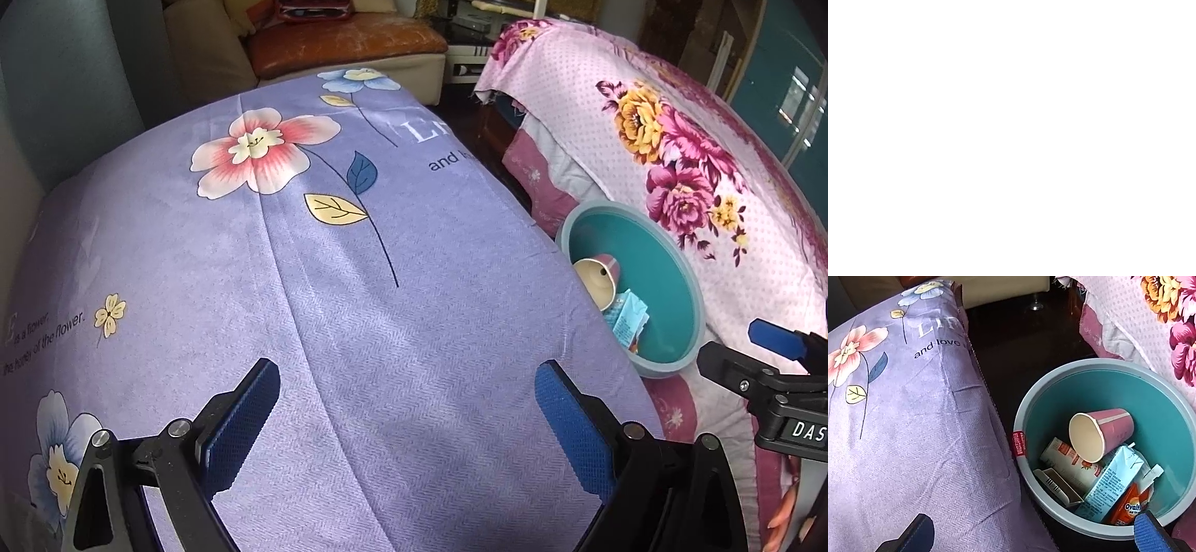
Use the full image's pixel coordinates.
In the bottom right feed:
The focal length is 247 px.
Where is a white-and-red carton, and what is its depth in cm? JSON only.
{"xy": [1070, 464], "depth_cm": 36.1}
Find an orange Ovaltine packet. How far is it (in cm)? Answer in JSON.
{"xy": [1130, 506], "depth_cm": 32.5}
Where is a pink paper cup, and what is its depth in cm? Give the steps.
Position in the image: (1101, 431)
Edge pixels: (1099, 411), (1104, 456)
Size in pixels = √((1104 - 1099)² + (456 - 411)²) = 45 px
True size ≈ 6.3 cm
Distance from the camera = focal length · true size / size in pixels = 247 · 6.3 / 45 = 34.6 cm
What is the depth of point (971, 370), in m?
0.278
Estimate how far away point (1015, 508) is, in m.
0.204
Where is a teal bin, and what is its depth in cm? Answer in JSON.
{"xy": [1170, 412], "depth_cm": 30.2}
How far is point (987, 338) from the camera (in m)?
1.047
